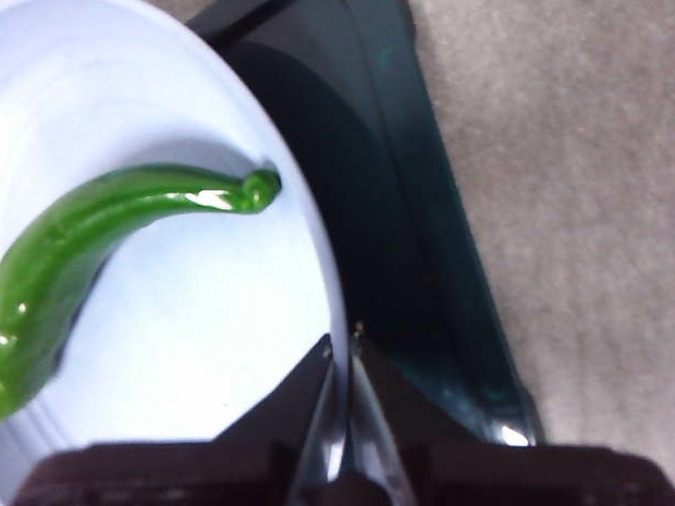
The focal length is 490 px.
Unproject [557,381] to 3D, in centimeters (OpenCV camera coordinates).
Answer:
(5.5, 3.2, 12.3)

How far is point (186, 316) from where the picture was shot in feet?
0.558

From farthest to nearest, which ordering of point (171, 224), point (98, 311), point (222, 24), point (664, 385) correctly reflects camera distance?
point (98, 311), point (171, 224), point (222, 24), point (664, 385)

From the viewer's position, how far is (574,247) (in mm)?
117

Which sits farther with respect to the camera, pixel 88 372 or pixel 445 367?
pixel 88 372

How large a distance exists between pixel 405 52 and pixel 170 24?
0.058m

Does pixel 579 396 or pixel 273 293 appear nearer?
pixel 579 396

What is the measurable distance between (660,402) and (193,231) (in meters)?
0.137

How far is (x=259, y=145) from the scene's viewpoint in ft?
0.443

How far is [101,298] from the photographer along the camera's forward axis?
0.188 m

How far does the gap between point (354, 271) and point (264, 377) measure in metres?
0.049

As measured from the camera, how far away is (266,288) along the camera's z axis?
0.151 meters

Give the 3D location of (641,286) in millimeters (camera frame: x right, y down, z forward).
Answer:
(69, 8, 111)

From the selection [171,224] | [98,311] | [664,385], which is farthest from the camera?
[98,311]

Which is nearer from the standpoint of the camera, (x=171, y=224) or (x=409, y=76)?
(x=409, y=76)

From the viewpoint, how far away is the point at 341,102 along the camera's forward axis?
5.25 inches

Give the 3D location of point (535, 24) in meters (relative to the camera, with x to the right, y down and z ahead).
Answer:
(0.046, -0.053, 0.114)

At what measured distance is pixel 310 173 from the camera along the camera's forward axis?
0.140 m

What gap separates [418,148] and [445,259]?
0.029 meters

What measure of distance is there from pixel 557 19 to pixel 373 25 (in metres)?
0.044

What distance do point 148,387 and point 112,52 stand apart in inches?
4.59

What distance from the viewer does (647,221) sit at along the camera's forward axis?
10.9cm

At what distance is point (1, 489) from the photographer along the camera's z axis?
20.0 cm
